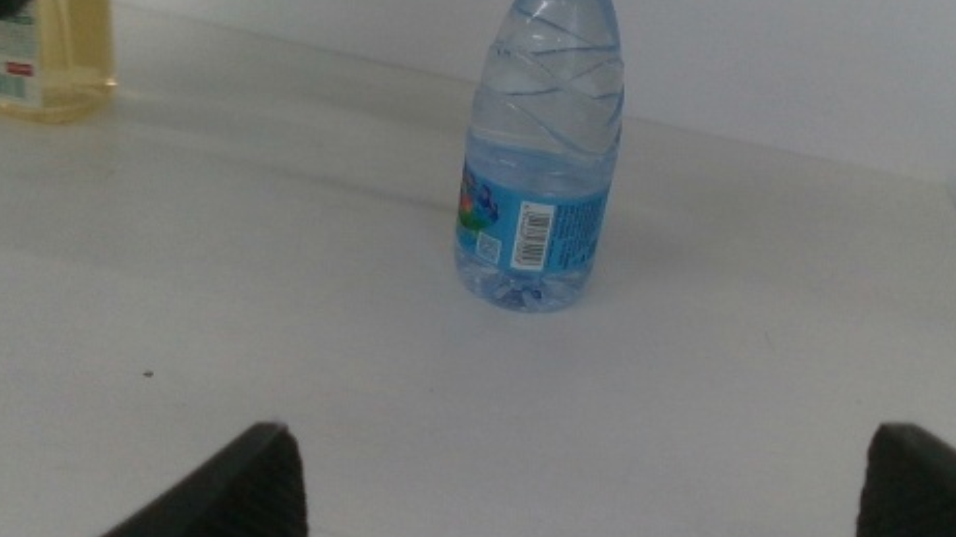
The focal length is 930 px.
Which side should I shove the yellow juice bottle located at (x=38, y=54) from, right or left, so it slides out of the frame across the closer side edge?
Right.
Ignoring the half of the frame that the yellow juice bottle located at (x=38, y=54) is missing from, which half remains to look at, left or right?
Left.
